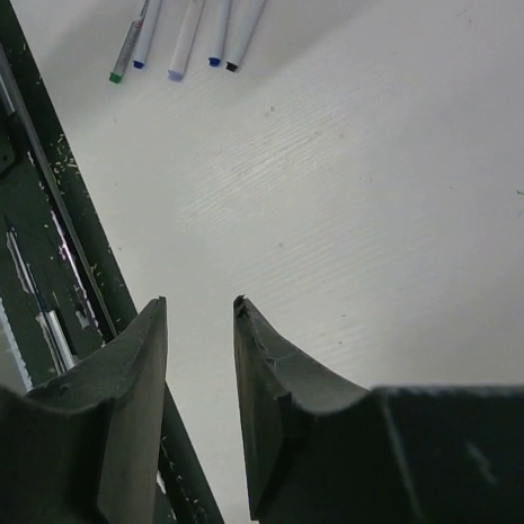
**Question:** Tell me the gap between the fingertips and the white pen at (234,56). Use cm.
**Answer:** 25.8cm away.

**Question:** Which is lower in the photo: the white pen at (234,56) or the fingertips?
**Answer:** The fingertips are lower in the photo.

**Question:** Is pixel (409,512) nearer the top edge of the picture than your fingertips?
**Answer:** No.

